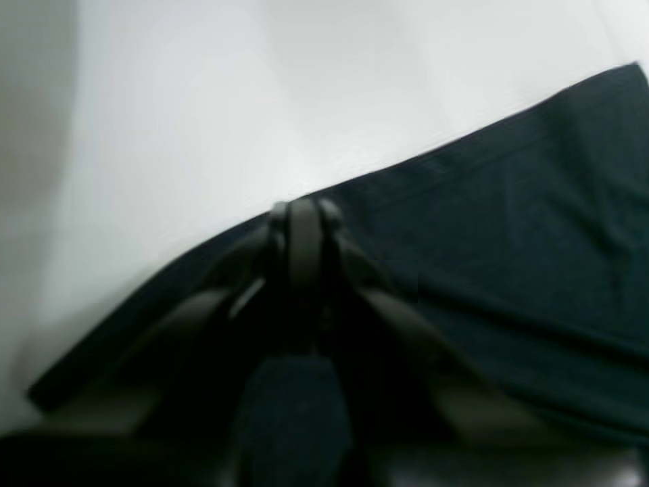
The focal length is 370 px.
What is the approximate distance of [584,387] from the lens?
227 millimetres

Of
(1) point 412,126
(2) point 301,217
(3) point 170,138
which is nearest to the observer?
(2) point 301,217

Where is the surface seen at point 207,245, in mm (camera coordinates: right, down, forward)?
(-49, 1, 151)

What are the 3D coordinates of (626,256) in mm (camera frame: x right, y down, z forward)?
(208, 9, 270)

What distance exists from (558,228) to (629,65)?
216 mm

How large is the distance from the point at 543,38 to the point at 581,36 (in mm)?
54

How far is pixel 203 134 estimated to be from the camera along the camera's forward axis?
162mm

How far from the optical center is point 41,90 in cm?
13.8

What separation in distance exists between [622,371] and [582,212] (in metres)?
0.104

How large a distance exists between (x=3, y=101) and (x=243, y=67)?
102mm

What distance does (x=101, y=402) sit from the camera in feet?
0.168

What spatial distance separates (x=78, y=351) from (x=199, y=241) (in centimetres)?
5.9

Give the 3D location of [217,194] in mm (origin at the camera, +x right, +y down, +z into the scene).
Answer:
(-47, -21, 158)

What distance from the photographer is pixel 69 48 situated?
146mm

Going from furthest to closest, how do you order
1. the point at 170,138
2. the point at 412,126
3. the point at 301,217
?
1. the point at 412,126
2. the point at 170,138
3. the point at 301,217

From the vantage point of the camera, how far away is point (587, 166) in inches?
10.89

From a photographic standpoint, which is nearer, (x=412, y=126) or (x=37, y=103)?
(x=37, y=103)

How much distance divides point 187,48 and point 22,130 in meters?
0.080

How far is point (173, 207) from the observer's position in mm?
148

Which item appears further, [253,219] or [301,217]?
[253,219]

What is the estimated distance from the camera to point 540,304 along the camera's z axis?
0.733 ft

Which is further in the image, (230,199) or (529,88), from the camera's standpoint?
(529,88)

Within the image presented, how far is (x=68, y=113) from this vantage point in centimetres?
14.0
